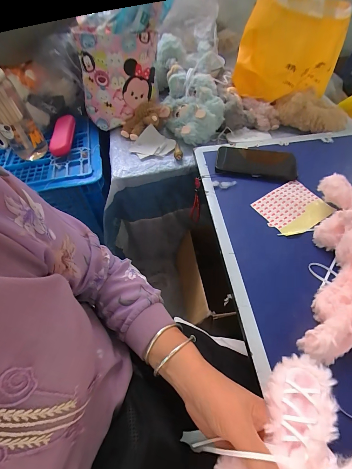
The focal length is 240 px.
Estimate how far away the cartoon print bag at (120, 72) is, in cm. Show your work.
Edge pixels: (110, 33), (110, 130)
Real span ≈ 23.8 cm
Apparent span = 130 - 33 = 97 px
Distance from the camera = focal length · real span / apparent span = 240 · 23.8 / 97 = 58.9 cm
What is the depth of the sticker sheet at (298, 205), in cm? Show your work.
Edge pixels: (250, 204), (335, 210)
Real span ≈ 16.0 cm
Apparent span = √((335 - 250)² + (210 - 204)²) = 85 px
Distance from the camera = focal length · real span / apparent span = 240 · 16.0 / 85 = 45.2 cm
